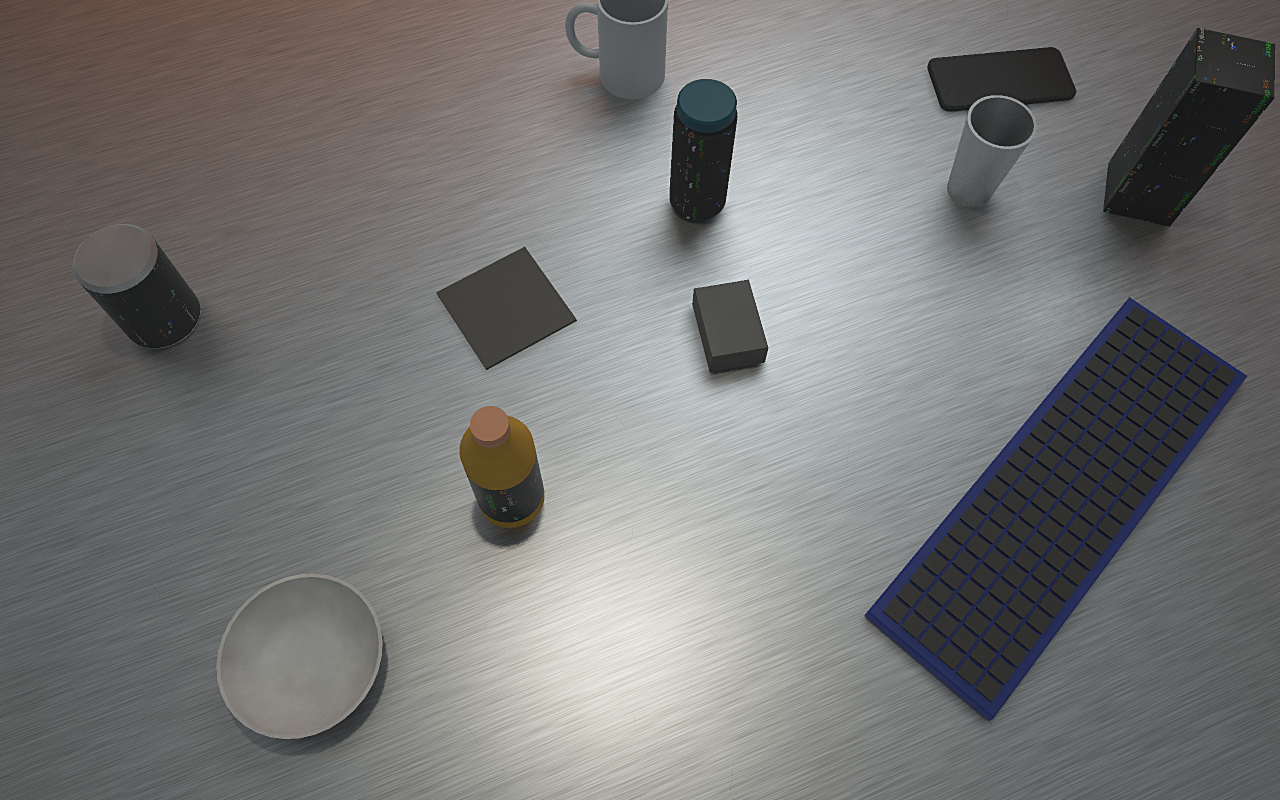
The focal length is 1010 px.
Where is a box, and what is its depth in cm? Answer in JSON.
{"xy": [1190, 125], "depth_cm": 93.7}
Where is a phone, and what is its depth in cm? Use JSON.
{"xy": [1001, 77], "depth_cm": 113.7}
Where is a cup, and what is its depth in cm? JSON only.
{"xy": [985, 158], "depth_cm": 98.8}
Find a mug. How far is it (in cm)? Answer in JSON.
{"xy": [626, 44], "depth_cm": 105.6}
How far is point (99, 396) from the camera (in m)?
0.963
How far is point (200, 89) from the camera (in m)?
1.130
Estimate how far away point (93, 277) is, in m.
0.892
